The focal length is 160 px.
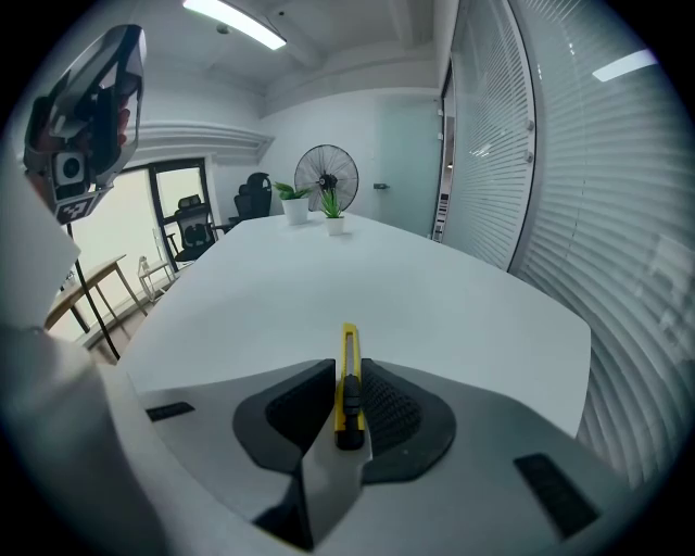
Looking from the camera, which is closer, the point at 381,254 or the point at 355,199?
the point at 381,254

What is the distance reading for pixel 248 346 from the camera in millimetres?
138

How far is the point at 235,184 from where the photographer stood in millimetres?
2245

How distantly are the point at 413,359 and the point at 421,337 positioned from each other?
1.15 inches

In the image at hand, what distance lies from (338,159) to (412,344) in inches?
78.61

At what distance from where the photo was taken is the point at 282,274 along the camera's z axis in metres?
0.264

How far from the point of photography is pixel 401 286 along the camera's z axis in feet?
0.748

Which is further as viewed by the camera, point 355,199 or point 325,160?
point 355,199

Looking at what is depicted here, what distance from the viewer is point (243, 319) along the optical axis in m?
0.170

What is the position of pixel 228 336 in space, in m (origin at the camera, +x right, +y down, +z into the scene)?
(-0.132, 0.062, 0.147)

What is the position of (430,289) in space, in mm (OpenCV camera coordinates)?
(112, 15, 217)

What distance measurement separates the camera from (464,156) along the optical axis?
82.0 cm

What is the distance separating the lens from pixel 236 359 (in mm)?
123

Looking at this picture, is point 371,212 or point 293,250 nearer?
point 293,250

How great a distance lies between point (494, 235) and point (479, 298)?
0.526 meters

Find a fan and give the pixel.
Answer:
[327,168]

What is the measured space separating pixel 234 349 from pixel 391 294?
19.1 centimetres

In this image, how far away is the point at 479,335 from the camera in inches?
5.54

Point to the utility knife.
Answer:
(348, 376)
